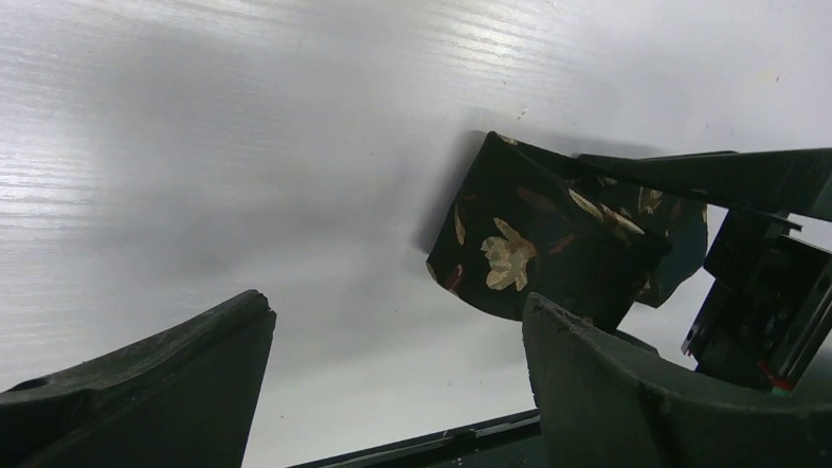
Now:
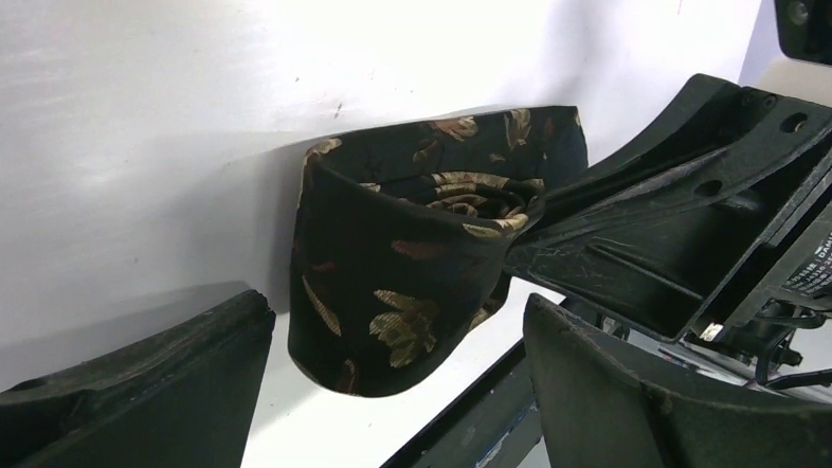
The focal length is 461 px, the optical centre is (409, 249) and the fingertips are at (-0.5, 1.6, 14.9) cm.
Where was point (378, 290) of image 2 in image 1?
[496, 218]
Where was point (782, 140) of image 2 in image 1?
out of view
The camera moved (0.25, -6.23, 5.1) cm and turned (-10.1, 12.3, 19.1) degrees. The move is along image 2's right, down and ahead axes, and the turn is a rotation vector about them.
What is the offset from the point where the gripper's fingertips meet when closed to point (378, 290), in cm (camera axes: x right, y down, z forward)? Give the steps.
Same point in image 1: (496, 218)
Lens distortion: small
Corrected for the turn = (496, 218) rotated by (10.1, -12.3, -19.1) degrees = (370, 126)
Disparity in y = 126 - 290 = -164 px
Pixels from centre = 126 - 249 = -123 px
Depth = (focal length × move down - pixels from centre × move ahead) / disparity = (461 × (-6.23) - (-123) × 5.1) / (-164) = (-2872.03 - (-627.3)) / (-164) = -2244.73 / (-164) = 13.7 cm
Right of the camera = (x - centre x) × depth / focal length = (378 - 409) × 13.7 / 461 = -0.9 cm
Down from the camera = (y - centre y) × depth / focal length = (290 - 249) × 13.7 / 461 = 1.2 cm
Offset = (right, down, depth) - fingertips = (-0.9, 1.2, 13.7) - (-0.5, 1.6, 14.9) = (-0.4, -0.4, -1.2) cm
Between the fingers? maybe
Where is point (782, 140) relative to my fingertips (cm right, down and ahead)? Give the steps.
Same point in image 1: out of view, so can't triangulate
Estimated depth ≈ 16.3 cm
Right of the camera ≈ 13.4 cm
Down from the camera ≈ -3.9 cm
Offset = (right, down, depth) - fingertips = (13.4, -3.9, 16.3) - (-0.5, 1.6, 14.9) = (13.9, -5.5, 1.4) cm
Between the fingers? no
